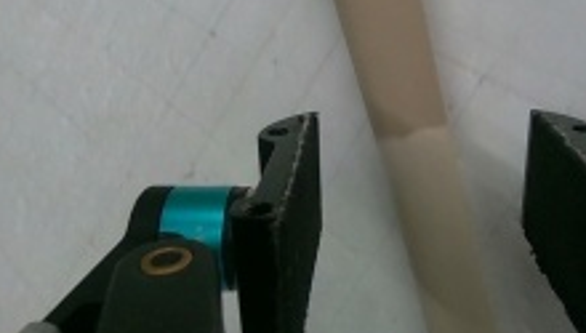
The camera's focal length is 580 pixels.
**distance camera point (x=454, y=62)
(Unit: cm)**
approximately 12.4 centimeters

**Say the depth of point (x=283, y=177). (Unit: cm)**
approximately 8.2 centimeters

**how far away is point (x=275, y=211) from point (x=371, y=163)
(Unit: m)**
approximately 0.061 meters

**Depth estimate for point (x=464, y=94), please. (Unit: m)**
approximately 0.122 meters

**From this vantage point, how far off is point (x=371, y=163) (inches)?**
approximately 5.2 inches

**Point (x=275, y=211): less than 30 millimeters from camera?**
no

